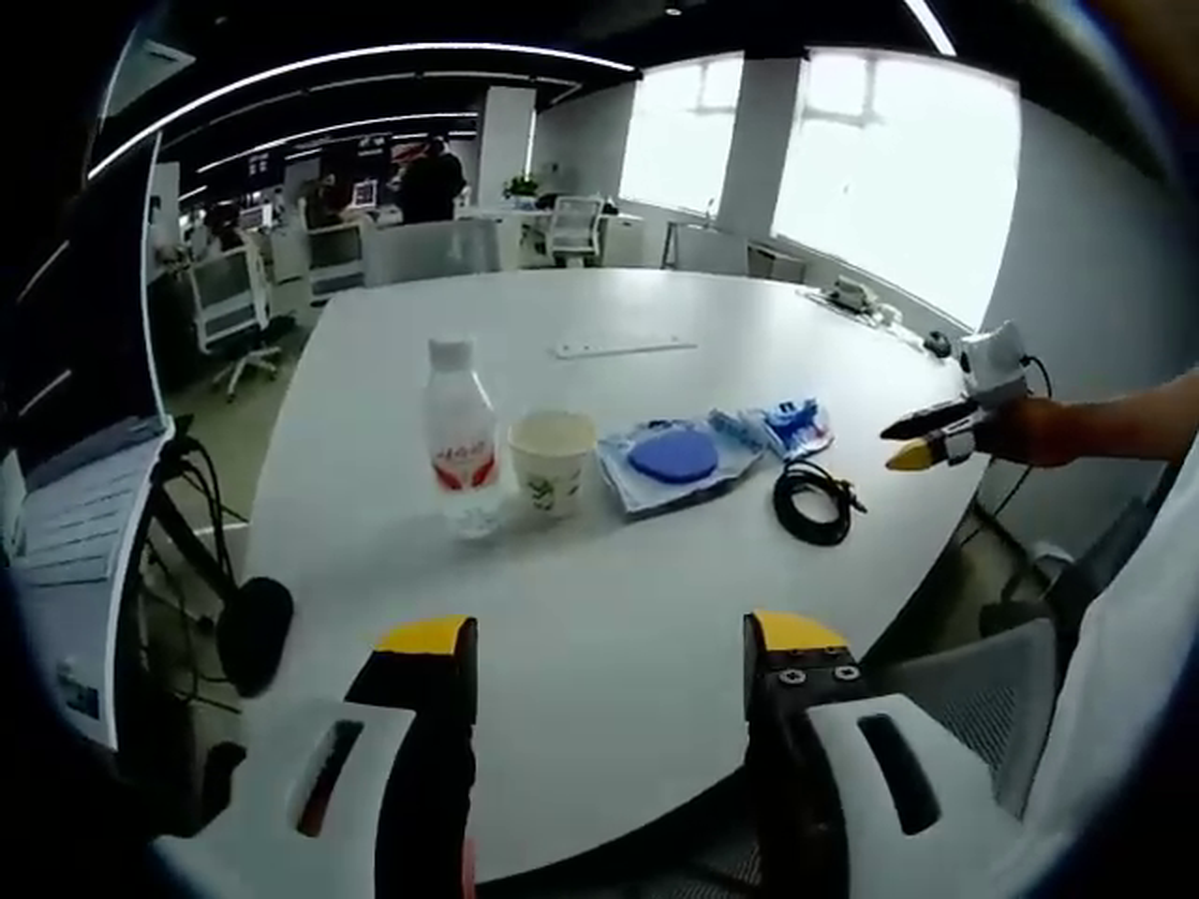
Suppose the fingers open to 30 millimeters. Is the cup too wide to slip between them? Return a boolean.
True
what move in the camera's directions, left/right, up/down and forward/back, gets the cup at (551, 441) to where the bottle at (459, 416) is? (Unit: mm) Positive means right and up and forward.
(-48, 15, -99)
